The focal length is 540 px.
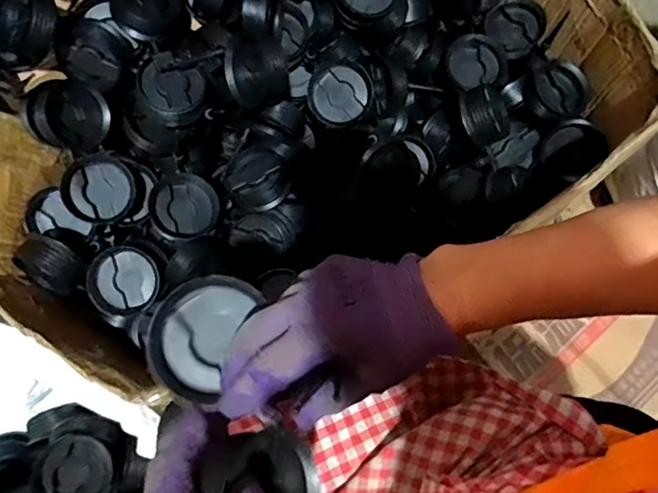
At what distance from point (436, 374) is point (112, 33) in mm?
484

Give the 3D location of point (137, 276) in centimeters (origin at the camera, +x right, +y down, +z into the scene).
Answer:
(-21.6, 3.3, 60.7)

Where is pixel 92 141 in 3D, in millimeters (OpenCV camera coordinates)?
(-271, -121, 613)

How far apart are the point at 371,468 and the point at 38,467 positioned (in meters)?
0.365

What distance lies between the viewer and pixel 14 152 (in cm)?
59.9

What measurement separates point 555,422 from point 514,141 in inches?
14.99

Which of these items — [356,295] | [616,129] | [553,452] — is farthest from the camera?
[616,129]

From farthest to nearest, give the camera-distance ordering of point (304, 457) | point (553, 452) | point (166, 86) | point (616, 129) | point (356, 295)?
1. point (616, 129)
2. point (166, 86)
3. point (553, 452)
4. point (304, 457)
5. point (356, 295)

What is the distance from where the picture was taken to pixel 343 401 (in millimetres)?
318

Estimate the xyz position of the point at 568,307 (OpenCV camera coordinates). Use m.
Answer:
(0.137, 0.035, 0.306)

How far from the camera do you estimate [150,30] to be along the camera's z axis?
561 millimetres

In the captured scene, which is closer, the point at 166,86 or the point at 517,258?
the point at 517,258

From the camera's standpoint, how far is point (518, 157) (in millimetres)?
675

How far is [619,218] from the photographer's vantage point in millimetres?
308

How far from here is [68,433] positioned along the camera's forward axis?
22.64 inches

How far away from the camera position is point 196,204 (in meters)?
0.619

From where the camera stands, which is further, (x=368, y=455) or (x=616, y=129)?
(x=616, y=129)

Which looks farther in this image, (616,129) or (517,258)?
(616,129)

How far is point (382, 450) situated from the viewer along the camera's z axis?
0.403 m

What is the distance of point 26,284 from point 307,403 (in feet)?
1.356

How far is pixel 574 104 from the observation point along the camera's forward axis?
0.658 m

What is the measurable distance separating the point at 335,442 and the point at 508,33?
1.838 feet

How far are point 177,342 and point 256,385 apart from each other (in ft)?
0.230
